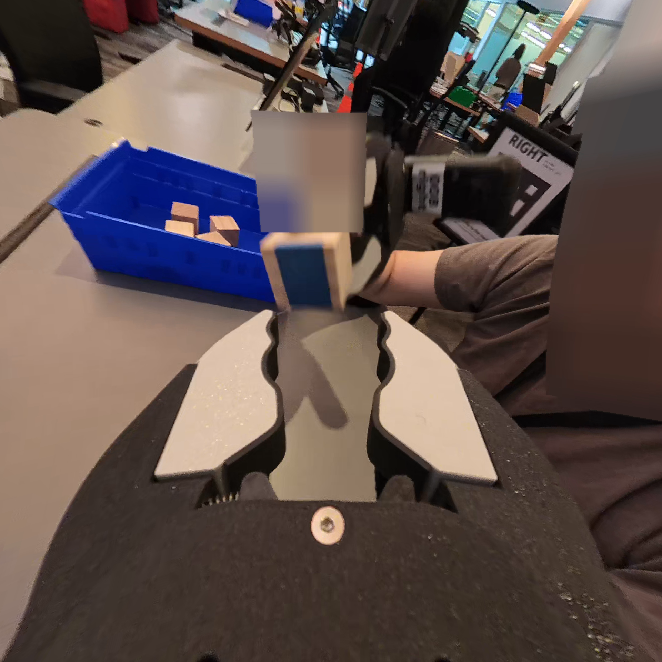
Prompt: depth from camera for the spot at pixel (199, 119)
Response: Roughly 89.6 cm

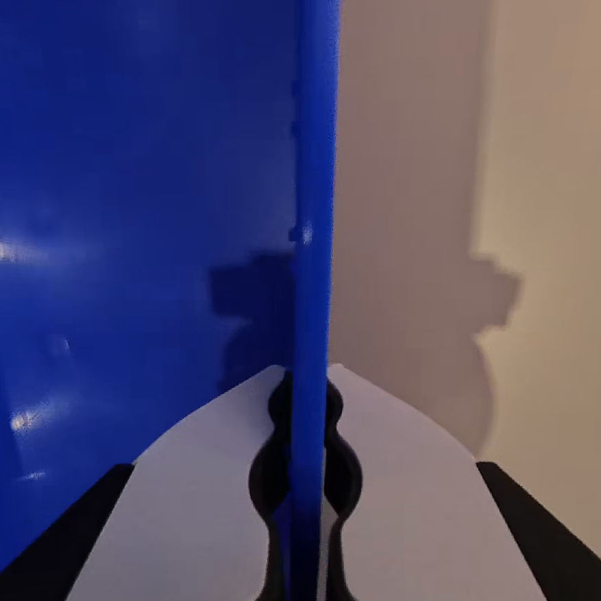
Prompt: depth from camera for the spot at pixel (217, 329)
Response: Roughly 19.0 cm

